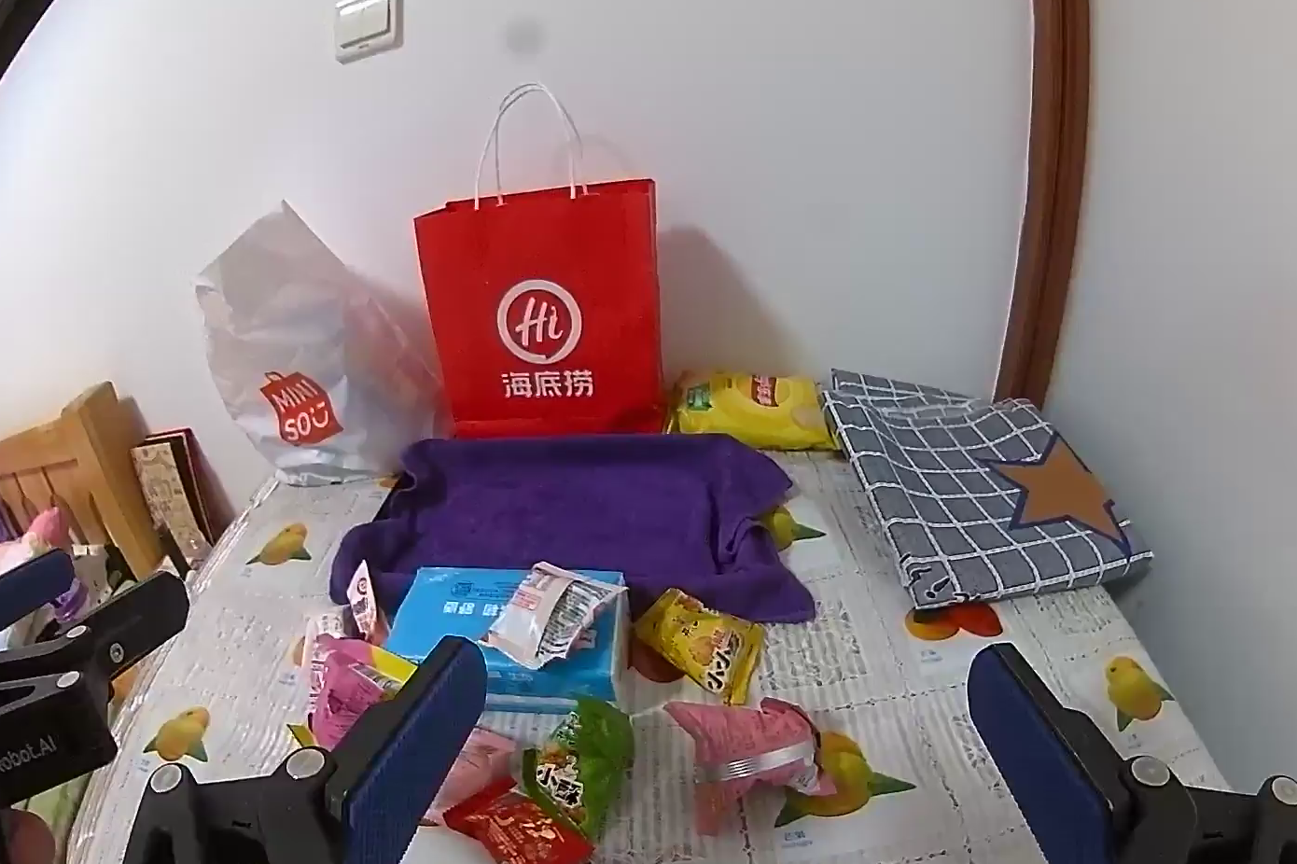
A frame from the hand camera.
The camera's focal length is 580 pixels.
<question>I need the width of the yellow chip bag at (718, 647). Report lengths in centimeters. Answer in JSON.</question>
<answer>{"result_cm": 4.6}</answer>
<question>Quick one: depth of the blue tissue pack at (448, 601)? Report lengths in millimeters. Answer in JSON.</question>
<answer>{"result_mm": 338}</answer>
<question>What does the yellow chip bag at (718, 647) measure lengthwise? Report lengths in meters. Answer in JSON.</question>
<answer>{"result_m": 0.084}</answer>
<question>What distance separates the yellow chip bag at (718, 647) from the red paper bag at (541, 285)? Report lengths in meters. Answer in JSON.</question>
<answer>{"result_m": 0.351}</answer>
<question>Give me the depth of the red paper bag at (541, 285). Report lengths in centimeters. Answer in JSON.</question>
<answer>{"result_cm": 48.3}</answer>
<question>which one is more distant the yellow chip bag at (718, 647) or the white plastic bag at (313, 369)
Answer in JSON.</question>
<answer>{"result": "white plastic bag"}</answer>
